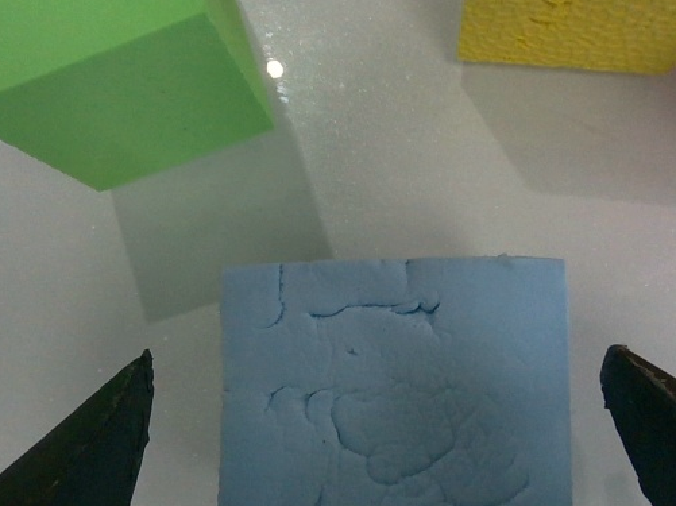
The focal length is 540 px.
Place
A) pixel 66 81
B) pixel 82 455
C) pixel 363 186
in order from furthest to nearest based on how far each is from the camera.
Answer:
1. pixel 363 186
2. pixel 66 81
3. pixel 82 455

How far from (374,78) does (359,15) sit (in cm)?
2.4

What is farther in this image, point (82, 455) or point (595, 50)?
point (595, 50)

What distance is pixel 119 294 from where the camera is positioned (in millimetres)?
175

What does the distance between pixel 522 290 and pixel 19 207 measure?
0.173 meters

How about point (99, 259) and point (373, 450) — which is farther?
point (99, 259)

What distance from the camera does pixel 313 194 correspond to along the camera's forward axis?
174mm

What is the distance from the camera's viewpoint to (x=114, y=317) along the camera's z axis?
173 millimetres

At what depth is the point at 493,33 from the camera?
0.153 m

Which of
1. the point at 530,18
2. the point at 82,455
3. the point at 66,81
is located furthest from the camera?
the point at 530,18

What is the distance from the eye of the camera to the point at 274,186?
17.6cm

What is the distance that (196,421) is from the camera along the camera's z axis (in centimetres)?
16.5

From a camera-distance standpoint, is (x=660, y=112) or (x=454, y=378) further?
(x=660, y=112)

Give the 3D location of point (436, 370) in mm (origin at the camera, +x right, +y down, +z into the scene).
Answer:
(16, 20, 91)

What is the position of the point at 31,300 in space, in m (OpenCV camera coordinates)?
(-0.104, 0.016, 0.178)

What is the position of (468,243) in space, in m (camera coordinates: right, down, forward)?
(0.039, -0.003, 0.165)

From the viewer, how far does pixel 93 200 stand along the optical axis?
18.2cm

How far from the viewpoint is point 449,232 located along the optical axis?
166 mm

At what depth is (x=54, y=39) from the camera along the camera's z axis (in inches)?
4.31

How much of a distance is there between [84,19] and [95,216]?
0.084 metres

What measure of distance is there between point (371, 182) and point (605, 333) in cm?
8.1

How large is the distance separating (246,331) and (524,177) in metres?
0.109

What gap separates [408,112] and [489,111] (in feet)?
0.083
